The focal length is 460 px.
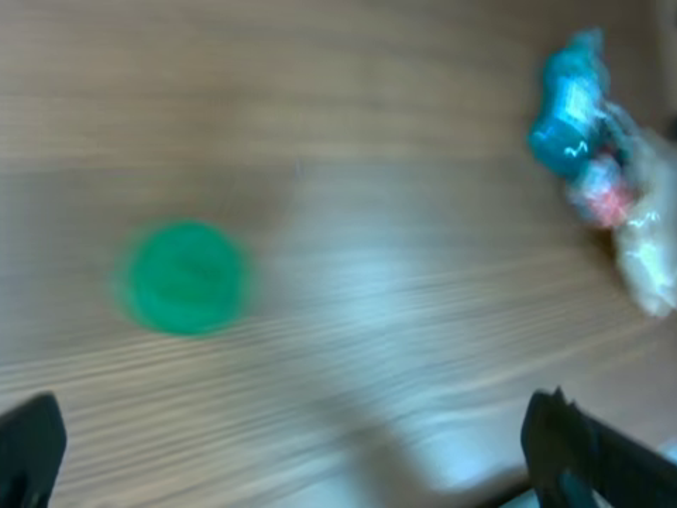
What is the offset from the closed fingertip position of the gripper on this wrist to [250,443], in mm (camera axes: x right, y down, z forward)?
(-57, 110, 247)

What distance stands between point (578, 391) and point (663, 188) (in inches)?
10.39

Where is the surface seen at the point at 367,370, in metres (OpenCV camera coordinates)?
(0.024, 0.101, 0.403)

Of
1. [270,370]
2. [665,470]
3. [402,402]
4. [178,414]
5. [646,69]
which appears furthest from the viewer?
[646,69]

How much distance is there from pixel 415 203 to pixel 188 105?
0.746 feet

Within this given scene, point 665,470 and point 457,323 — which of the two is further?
point 457,323

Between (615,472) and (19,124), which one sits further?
(19,124)

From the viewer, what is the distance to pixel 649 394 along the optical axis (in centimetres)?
63.7

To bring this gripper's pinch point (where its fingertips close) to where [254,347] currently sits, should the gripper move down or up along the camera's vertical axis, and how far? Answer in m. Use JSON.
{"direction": "down", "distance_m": 0.038}

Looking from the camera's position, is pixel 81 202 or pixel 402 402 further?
pixel 402 402

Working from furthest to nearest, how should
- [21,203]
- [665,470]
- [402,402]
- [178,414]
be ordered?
[402,402], [178,414], [21,203], [665,470]

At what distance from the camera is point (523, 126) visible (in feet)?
1.804

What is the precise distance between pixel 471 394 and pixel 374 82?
0.319 m

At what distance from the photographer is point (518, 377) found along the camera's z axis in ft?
1.660

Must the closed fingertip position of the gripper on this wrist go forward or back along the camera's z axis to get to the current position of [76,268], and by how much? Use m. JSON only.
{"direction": "forward", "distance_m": 0.193}

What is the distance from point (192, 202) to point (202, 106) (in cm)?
7.6

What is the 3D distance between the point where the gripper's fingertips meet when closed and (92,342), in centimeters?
24.9

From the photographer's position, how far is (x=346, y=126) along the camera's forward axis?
0.415 metres

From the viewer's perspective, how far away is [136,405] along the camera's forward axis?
0.984 ft

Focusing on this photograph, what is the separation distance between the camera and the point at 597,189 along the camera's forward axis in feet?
1.828

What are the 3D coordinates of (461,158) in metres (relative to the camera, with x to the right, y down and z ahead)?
(0.127, -0.099, 0.491)

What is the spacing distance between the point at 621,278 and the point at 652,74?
0.329 metres

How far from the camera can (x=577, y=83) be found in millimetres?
549

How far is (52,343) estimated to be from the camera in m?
0.277

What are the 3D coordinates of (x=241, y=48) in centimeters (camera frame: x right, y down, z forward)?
(-7.9, -16.8, 36.7)

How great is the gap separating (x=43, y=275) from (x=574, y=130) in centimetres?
54.1

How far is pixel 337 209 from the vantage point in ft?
1.319
